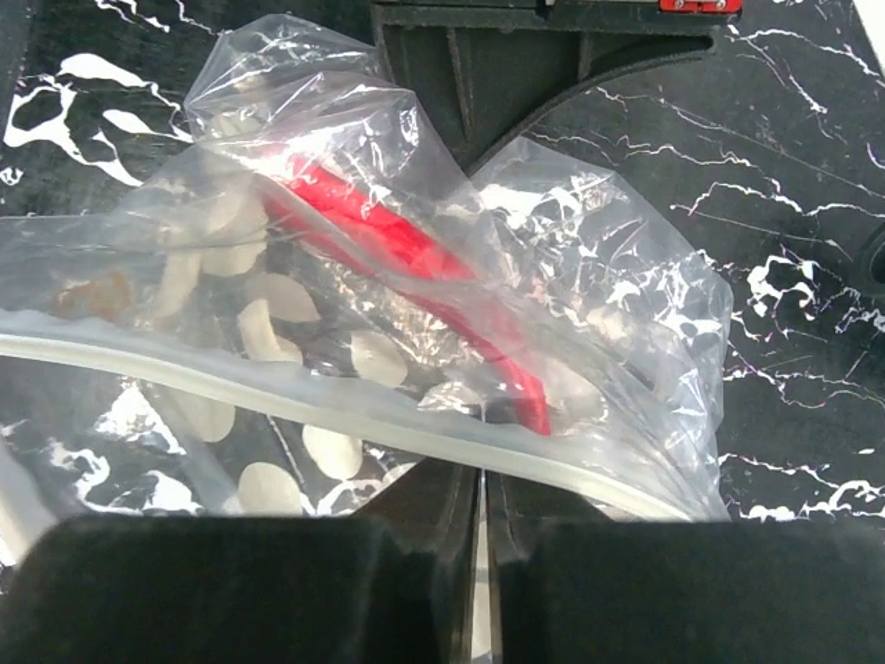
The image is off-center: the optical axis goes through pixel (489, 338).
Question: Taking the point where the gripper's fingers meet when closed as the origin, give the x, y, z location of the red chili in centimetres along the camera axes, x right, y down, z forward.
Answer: (-2.9, -5.1, 6.8)

